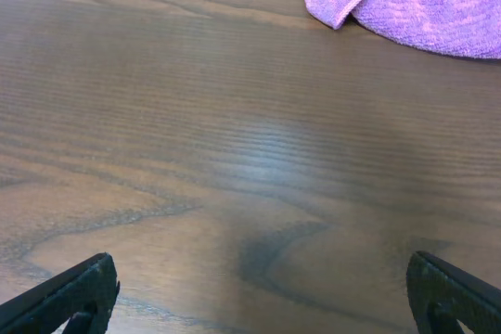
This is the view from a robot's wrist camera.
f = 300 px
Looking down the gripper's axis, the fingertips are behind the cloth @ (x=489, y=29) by 200 mm.
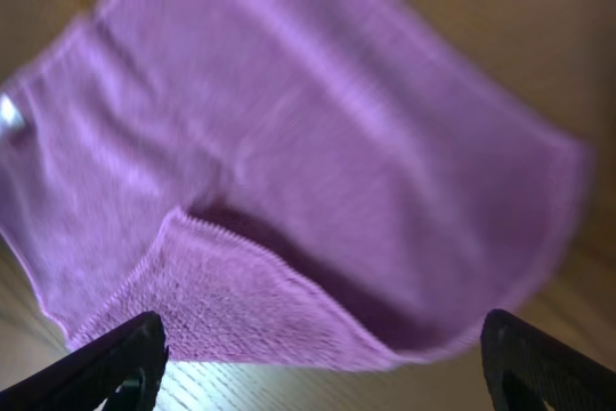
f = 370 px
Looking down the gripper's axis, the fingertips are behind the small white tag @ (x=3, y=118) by 177 mm.
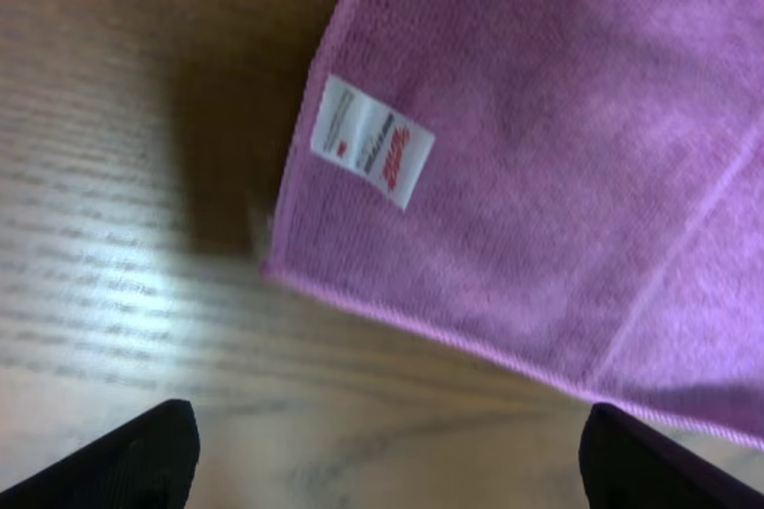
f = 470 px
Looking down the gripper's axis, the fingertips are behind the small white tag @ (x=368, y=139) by 63 mm.
